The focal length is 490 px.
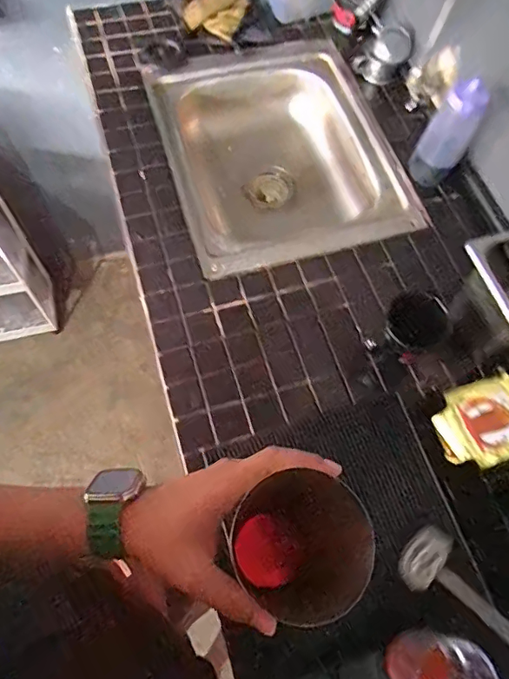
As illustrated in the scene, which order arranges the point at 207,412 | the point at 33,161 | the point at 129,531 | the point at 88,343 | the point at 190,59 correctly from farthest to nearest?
1. the point at 88,343
2. the point at 33,161
3. the point at 190,59
4. the point at 207,412
5. the point at 129,531

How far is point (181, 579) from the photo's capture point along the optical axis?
0.312m

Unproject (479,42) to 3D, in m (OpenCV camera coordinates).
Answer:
(0.404, -0.536, 0.877)

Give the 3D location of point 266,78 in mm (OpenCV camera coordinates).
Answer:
(25, -558, 1041)

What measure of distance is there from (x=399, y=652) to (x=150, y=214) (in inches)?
27.69

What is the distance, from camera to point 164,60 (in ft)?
3.295

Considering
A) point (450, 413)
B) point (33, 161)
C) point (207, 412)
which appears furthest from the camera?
point (33, 161)

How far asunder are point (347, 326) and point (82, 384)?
1.196 meters

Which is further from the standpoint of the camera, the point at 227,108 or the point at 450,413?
the point at 227,108

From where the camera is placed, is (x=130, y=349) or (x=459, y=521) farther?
(x=130, y=349)

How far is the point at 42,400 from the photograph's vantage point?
1657 millimetres

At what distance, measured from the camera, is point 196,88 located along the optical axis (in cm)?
101.9

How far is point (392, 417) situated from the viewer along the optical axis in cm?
68.1

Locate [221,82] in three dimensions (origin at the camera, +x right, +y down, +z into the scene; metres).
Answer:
(-0.071, -0.544, 1.028)

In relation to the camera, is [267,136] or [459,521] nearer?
[459,521]

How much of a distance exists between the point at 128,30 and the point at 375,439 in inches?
38.14

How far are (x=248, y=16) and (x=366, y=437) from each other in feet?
2.994

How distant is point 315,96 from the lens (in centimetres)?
105.8

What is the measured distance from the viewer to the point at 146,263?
0.789 m

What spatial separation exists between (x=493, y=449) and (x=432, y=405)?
109 mm

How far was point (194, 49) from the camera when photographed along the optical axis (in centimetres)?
99.9

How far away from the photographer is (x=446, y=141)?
0.805 meters

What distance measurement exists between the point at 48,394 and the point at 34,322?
0.249 meters
